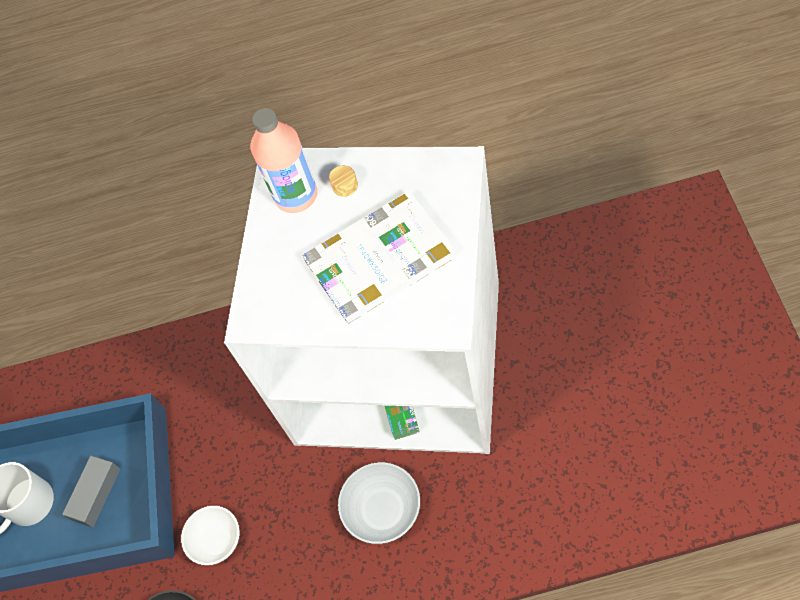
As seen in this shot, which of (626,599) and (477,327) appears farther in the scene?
(626,599)

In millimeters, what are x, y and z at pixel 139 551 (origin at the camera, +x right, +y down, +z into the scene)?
(-406, 392, 1607)

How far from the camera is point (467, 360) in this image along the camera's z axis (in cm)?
134.1

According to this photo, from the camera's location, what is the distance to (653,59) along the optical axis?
3.110 m

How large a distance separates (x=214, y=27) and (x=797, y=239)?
6.393 ft

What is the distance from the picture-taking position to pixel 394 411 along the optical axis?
65.98 inches

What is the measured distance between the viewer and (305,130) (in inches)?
124.66

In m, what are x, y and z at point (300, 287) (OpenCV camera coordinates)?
(-0.134, -0.017, 1.385)

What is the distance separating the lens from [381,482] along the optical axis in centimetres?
166.4

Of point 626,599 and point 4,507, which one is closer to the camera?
point 4,507

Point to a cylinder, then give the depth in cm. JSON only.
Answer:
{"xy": [343, 181], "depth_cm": 142.2}

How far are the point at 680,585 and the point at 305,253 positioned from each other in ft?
4.853

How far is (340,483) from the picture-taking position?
5.518 feet

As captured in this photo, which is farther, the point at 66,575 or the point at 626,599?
the point at 626,599

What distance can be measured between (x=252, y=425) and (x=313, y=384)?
259 mm

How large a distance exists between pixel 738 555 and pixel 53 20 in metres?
2.755

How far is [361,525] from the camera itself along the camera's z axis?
1635 mm

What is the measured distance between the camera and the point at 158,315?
293.5 cm

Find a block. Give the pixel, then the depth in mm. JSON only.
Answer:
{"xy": [91, 491], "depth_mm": 1691}
